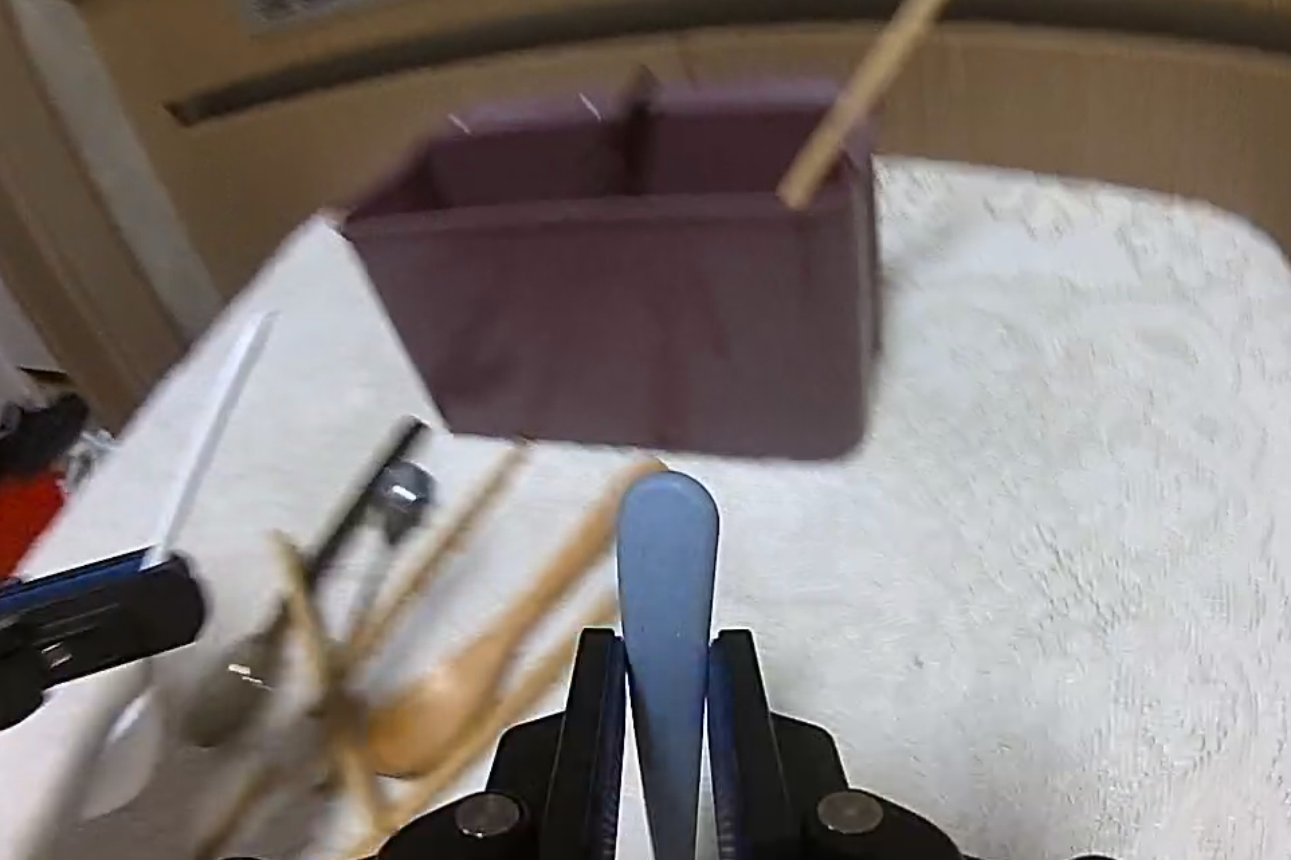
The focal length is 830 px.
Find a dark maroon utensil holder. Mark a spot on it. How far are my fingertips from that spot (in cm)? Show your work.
Where the fingertips would meet: at (670, 664), depth ≈ 12.9 cm
Dark maroon utensil holder: at (575, 267), depth ≈ 25.3 cm
Ahead = object depth - fingertip depth = 25.3 - 12.9 = 12.4 cm
Right of the fingertips ≈ -2.9 cm
Down from the fingertips ≈ -8.9 cm
Total distance = √(ahead² + right² + down²) = √(12.4² + (-2.9)² + (-8.9)²) = 15.5 cm
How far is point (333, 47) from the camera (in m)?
0.453
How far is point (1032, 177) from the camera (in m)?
0.369
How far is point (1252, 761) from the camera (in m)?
0.171
